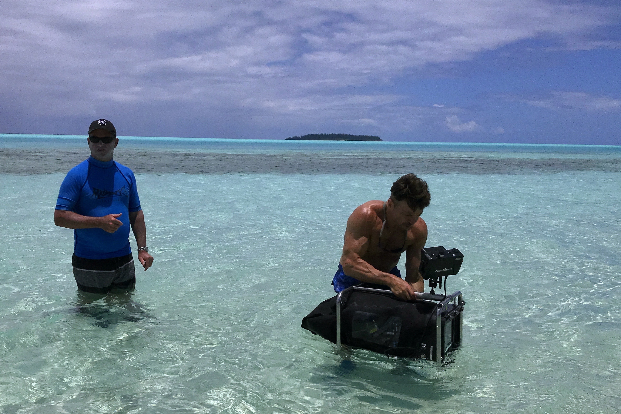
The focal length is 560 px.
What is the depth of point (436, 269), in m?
3.428
